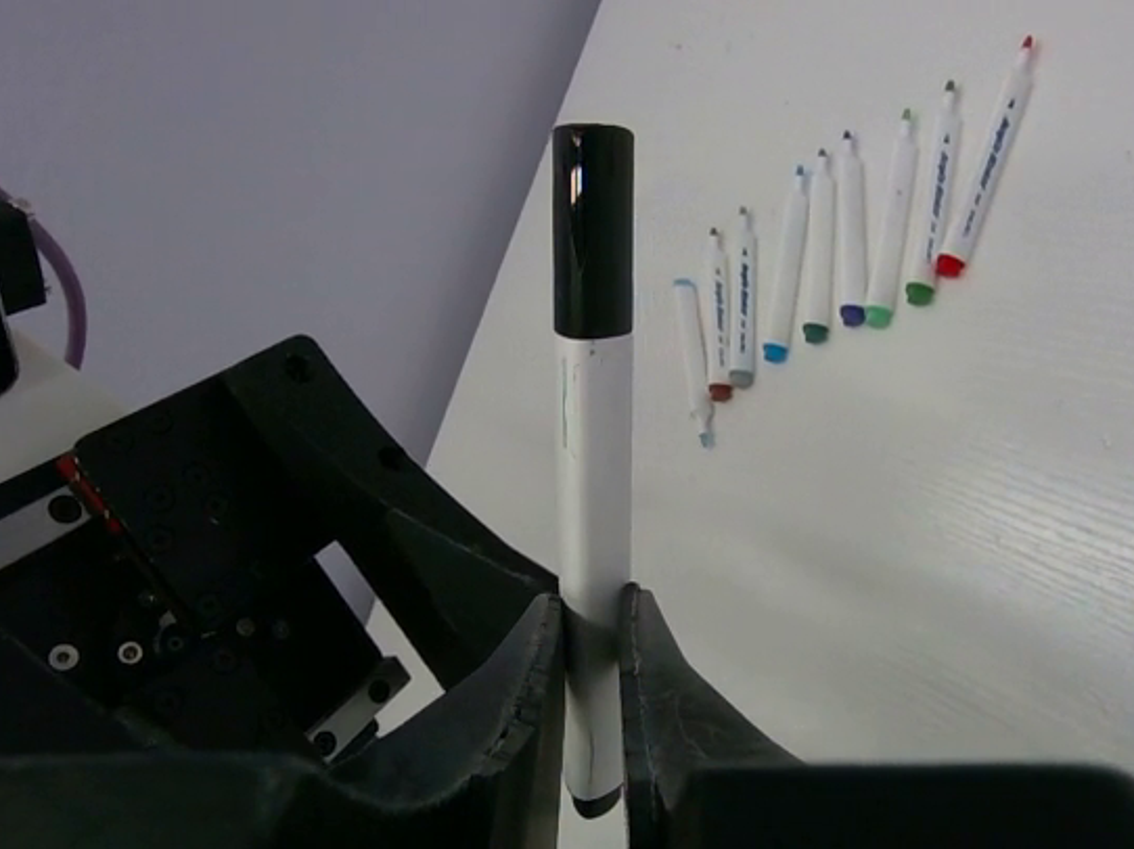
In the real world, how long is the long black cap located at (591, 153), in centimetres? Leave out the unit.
3.0
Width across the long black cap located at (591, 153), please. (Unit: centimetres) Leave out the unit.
1.1
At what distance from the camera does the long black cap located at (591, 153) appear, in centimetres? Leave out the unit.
11.6
